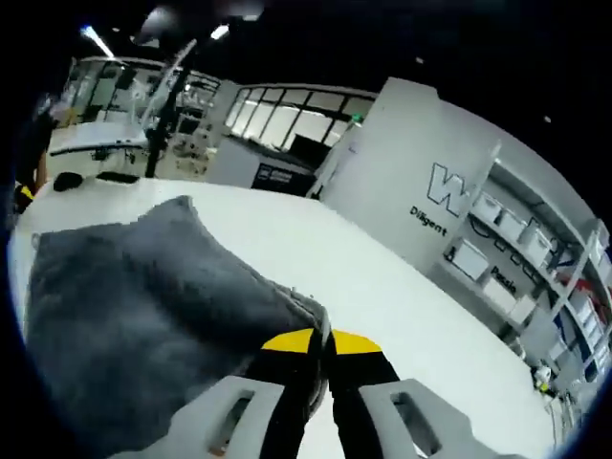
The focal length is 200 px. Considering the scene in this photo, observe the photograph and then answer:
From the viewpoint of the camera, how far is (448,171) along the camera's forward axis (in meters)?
1.990

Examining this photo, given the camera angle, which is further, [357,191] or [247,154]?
[357,191]

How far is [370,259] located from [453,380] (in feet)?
1.479

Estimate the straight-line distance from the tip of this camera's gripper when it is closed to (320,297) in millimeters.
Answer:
231

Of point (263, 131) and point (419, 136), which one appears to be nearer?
point (419, 136)

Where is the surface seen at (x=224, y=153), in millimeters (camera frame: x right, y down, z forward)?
(-1258, -1157, 2384)

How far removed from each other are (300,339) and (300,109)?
489.5 cm

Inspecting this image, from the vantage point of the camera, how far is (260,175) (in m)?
2.094

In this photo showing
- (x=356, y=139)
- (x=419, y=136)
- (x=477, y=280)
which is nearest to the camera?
(x=477, y=280)

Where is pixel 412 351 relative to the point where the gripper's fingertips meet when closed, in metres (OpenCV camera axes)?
(0.172, 0.161, 0.182)

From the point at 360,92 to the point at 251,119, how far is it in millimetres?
3387

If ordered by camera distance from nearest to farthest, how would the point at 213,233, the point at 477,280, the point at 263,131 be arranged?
the point at 213,233, the point at 477,280, the point at 263,131

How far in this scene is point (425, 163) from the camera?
2.139 meters

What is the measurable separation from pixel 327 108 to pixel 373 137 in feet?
6.034

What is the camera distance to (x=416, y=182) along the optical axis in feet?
7.320

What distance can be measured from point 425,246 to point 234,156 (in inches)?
103.08

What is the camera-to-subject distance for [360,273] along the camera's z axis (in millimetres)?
517

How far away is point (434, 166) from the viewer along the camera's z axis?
2084 millimetres

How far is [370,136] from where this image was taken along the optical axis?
7.860ft

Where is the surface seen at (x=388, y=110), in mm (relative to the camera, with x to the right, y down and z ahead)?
(985, -1741, 2229)

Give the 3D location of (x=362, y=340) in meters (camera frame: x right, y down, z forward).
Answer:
(0.024, 0.053, 0.094)

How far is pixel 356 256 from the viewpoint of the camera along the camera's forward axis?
608mm

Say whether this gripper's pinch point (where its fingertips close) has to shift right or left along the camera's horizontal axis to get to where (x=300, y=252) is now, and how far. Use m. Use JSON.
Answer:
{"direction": "left", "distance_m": 0.048}

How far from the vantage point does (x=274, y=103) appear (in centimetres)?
441.0

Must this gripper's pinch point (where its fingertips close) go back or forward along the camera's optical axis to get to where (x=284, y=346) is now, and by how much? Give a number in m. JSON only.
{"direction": "back", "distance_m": 0.041}

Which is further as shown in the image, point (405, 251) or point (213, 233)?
point (405, 251)

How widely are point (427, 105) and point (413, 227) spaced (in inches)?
66.50
